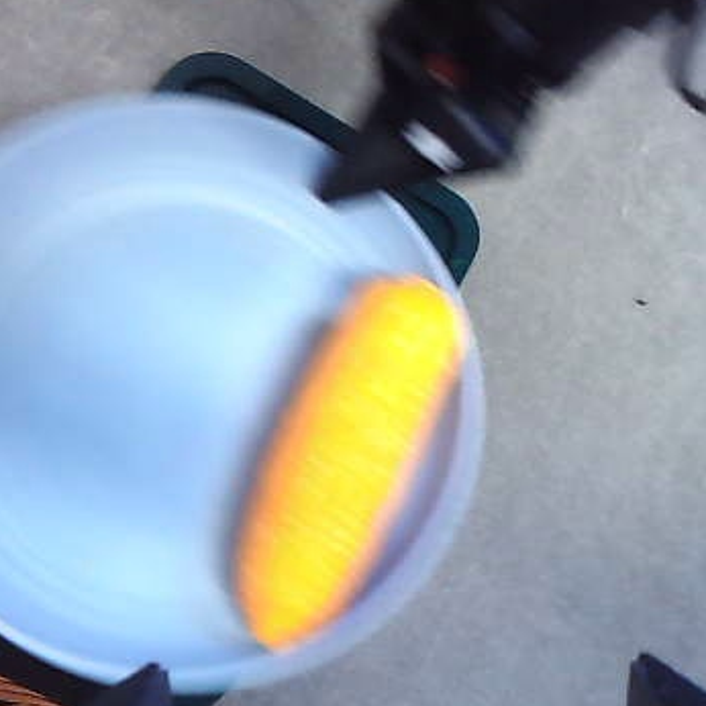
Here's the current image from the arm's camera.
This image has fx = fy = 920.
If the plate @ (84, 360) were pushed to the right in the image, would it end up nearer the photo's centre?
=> yes
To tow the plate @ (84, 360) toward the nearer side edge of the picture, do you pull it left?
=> yes
